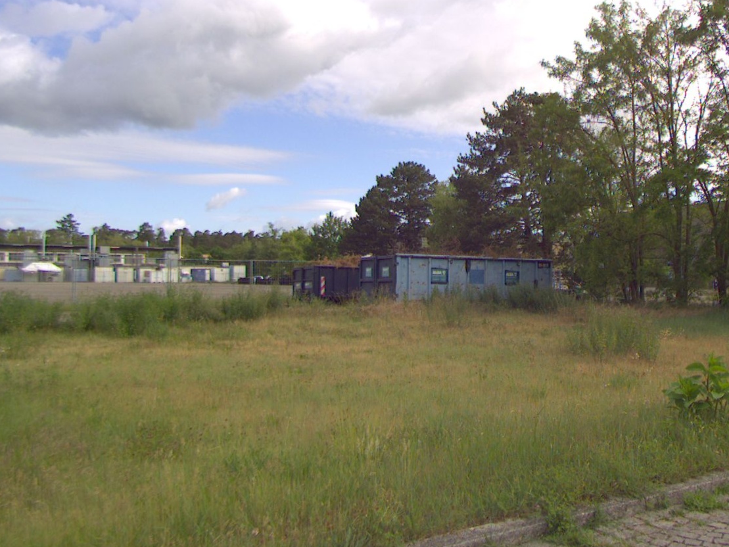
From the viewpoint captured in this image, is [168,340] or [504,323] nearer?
[168,340]

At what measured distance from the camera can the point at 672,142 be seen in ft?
65.8

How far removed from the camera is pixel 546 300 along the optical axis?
1920 centimetres

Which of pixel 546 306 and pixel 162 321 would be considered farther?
pixel 546 306

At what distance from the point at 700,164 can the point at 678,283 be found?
12.2ft

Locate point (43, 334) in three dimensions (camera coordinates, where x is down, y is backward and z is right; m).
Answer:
(1.14, -13.60, -6.17)

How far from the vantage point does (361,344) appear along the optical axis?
1239cm

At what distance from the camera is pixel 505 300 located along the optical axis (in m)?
19.9

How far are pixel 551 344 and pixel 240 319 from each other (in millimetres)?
7445

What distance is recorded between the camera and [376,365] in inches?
391

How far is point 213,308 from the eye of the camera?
1601 cm

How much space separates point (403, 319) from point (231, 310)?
4.16m

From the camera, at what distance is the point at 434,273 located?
20.7 m

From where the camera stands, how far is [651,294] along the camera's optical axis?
57.4 feet

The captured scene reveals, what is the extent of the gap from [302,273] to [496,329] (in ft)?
47.3

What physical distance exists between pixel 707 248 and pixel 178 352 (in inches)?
534

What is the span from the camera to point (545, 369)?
363 inches

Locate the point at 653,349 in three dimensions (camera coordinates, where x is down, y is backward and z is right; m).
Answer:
(1.23, -10.28, 4.80)

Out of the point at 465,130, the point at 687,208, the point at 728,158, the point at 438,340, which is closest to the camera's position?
the point at 438,340

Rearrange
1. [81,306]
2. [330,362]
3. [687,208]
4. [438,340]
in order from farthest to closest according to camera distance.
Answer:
[687,208], [81,306], [438,340], [330,362]

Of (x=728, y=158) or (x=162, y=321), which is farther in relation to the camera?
(x=728, y=158)

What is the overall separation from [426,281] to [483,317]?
16.0ft

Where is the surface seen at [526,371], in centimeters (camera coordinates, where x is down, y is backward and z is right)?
(134, -899, 230)
